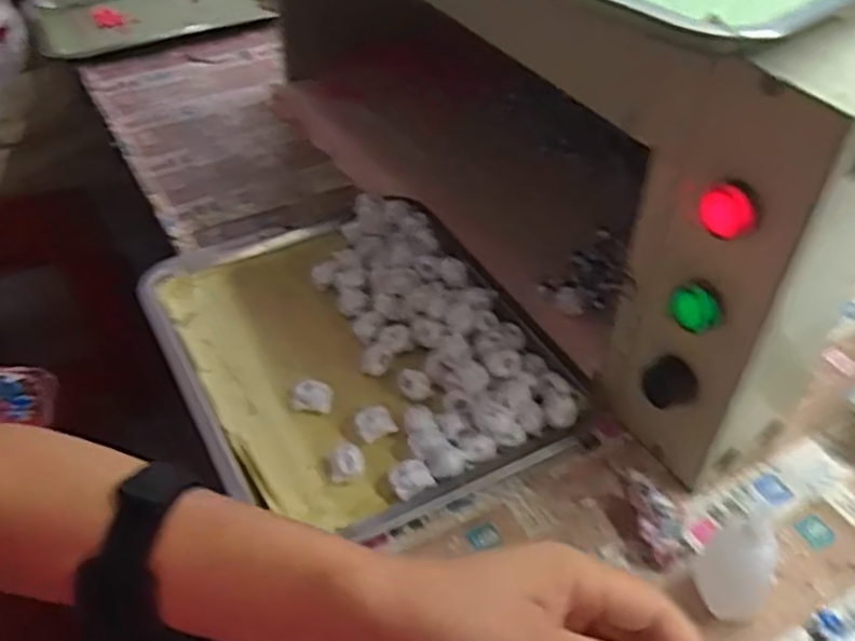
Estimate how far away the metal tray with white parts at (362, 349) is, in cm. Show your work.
Opposite edges: (211, 459), (518, 305)
Physical size ≈ 26.2 cm
Apparent size = √((518 - 211)² + (459 - 305)²) = 343 px
Focal length ≈ 800 px
Depth = focal length · physical size / apparent size = 800 · 26.2 / 343 = 61.1 cm
